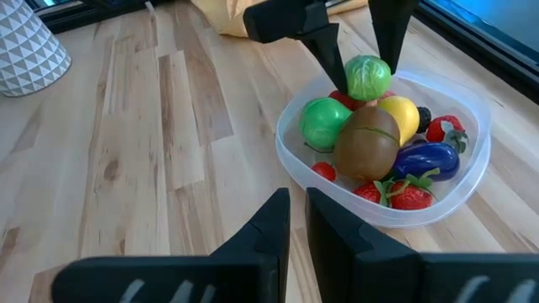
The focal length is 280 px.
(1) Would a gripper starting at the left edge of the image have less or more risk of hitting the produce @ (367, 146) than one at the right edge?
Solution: Less.
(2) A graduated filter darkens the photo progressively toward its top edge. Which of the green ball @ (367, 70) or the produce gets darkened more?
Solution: The green ball.
